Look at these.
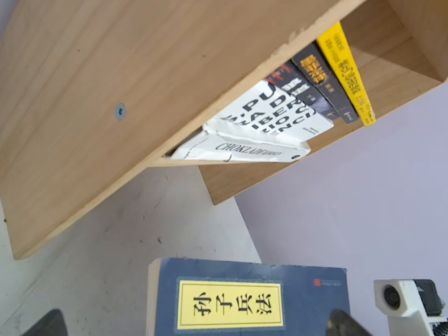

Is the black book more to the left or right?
Right.
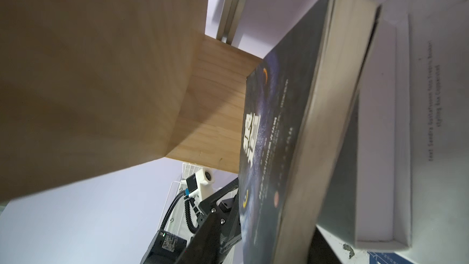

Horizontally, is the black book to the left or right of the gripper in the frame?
Right.
